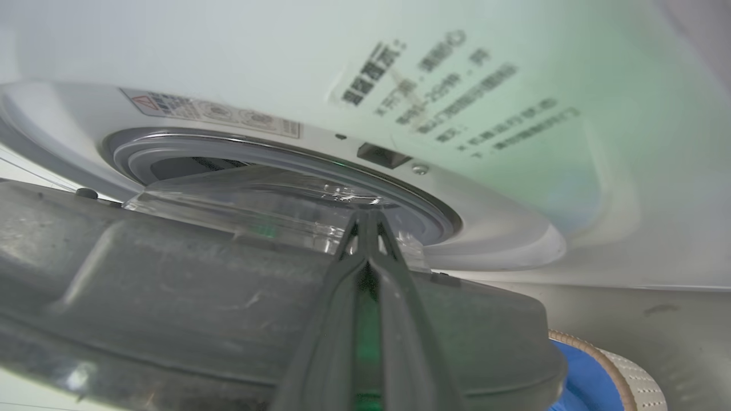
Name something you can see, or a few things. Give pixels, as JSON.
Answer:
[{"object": "door", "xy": [172, 297]}]

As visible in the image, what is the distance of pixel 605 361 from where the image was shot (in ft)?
0.96

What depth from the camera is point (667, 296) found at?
0.36 metres

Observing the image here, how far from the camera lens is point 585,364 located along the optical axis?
13.94 inches

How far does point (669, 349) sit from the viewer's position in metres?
0.34

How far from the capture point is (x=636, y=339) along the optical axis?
37.8 centimetres

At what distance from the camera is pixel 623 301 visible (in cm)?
40.1
